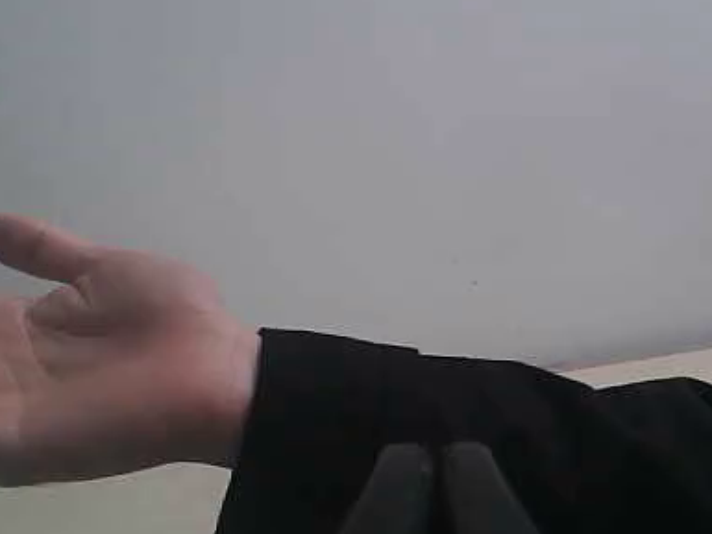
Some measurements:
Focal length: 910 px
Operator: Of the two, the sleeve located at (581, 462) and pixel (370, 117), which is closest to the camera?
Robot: the sleeve located at (581, 462)
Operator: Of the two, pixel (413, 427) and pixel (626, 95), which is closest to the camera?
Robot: pixel (413, 427)
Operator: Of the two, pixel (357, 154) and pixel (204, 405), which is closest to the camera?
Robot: pixel (204, 405)
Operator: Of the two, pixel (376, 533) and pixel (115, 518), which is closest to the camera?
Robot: pixel (376, 533)
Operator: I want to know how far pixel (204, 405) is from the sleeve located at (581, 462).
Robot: 12.0 centimetres
